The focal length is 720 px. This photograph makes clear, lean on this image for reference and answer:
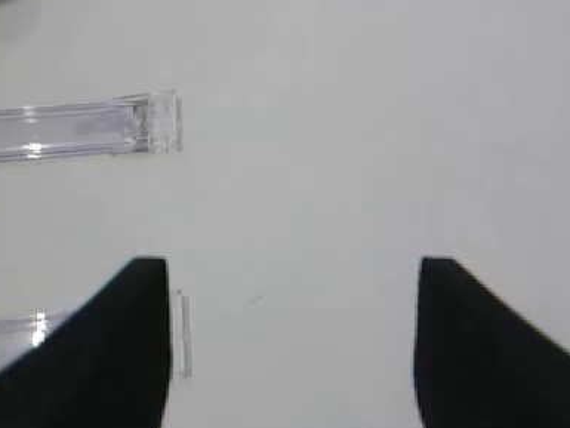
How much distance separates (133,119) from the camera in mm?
414

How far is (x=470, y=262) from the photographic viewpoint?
0.370m

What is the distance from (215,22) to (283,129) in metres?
0.096

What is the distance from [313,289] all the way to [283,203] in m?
0.052

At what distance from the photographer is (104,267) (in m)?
0.365

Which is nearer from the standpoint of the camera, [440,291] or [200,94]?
[440,291]

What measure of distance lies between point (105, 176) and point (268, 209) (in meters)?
0.091

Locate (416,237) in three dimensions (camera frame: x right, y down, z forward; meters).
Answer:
(0.069, 0.012, 0.378)

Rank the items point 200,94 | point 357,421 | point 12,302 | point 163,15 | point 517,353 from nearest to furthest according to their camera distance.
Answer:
point 517,353
point 357,421
point 12,302
point 200,94
point 163,15

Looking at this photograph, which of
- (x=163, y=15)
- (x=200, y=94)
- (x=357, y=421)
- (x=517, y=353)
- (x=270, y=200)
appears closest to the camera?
(x=517, y=353)

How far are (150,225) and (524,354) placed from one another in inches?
12.09

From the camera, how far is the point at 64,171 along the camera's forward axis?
39.4 centimetres

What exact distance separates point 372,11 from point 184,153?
16.4 cm

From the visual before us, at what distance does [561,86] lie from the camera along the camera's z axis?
435 mm

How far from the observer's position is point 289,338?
1.142 ft

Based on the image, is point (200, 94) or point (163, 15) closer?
point (200, 94)

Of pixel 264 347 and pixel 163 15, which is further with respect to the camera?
pixel 163 15

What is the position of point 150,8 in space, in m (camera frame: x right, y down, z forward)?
(-0.087, -0.133, 0.462)

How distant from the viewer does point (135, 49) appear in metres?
0.442

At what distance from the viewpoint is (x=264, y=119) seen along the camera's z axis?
1.366 feet

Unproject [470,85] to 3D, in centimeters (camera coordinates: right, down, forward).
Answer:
(11.3, -7.8, 43.4)

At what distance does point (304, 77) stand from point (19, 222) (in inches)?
7.12

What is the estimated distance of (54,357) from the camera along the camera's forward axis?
0.286 ft
